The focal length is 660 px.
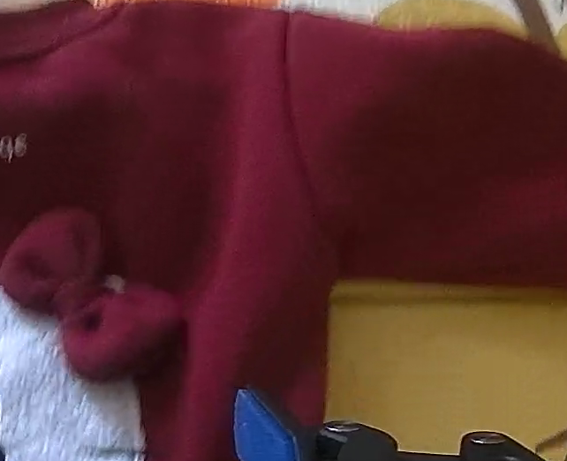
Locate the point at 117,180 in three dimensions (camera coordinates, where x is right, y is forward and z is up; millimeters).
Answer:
(-73, 287, 22)

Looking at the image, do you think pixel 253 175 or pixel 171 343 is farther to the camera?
pixel 253 175

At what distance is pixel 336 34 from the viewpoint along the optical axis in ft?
1.032

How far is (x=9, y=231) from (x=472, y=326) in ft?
0.720

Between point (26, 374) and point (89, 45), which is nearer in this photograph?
point (26, 374)

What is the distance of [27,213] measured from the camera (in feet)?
0.911

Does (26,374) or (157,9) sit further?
(157,9)

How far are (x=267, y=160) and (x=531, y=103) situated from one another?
0.136m

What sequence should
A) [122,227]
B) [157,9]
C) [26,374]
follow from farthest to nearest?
[157,9] → [122,227] → [26,374]

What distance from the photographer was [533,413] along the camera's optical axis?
0.956 ft

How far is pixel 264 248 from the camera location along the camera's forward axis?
282 millimetres

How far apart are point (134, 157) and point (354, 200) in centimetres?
10.1

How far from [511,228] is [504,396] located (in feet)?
0.258

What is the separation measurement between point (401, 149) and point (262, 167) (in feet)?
0.215

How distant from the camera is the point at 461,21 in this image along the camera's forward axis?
406 mm

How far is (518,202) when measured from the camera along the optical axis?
12.35 inches

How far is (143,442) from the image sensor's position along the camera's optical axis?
9.51 inches

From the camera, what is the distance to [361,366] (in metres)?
0.291

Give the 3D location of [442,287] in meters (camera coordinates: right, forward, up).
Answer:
(0.078, 0.314, -0.027)

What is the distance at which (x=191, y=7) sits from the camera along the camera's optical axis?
0.322 metres

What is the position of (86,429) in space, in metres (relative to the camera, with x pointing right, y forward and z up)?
(-0.074, 0.239, -0.077)

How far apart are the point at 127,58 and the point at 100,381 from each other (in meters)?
0.152

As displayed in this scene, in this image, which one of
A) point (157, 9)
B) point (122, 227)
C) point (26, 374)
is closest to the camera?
point (26, 374)
